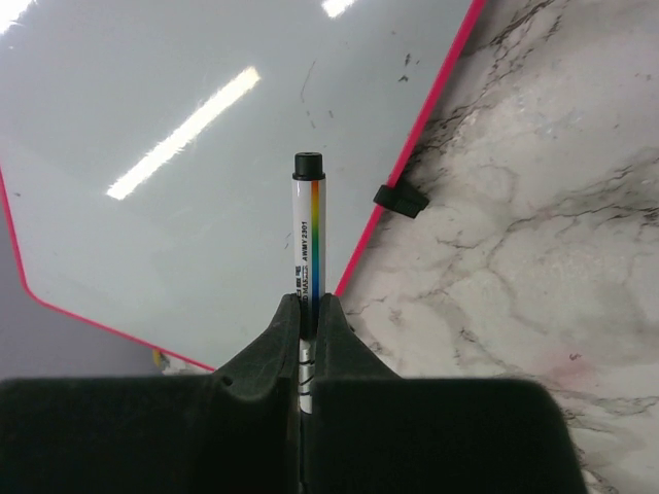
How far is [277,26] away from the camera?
0.222m

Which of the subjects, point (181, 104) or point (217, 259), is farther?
point (217, 259)

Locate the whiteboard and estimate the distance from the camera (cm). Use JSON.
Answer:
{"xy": [185, 135], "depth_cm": 27.4}

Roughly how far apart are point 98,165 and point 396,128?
0.737ft

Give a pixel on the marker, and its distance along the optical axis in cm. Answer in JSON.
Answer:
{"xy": [307, 236], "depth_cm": 13.2}

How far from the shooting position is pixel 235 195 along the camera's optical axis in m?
0.294

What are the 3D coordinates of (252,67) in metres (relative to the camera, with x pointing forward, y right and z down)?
(0.238, -0.047, -0.108)

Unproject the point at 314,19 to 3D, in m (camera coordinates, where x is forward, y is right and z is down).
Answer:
(0.216, -0.009, -0.124)

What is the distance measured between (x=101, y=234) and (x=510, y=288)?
1.077ft

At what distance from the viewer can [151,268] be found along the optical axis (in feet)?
1.174

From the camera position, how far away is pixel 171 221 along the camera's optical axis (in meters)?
0.322

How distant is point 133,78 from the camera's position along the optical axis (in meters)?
0.257

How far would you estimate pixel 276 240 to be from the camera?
310mm

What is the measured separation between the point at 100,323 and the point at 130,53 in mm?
292

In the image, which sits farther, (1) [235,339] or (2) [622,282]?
(1) [235,339]

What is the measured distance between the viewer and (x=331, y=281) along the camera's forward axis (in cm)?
32.2

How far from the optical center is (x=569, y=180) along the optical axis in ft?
0.731

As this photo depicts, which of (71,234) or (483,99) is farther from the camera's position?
(71,234)

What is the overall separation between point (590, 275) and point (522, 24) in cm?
14.4
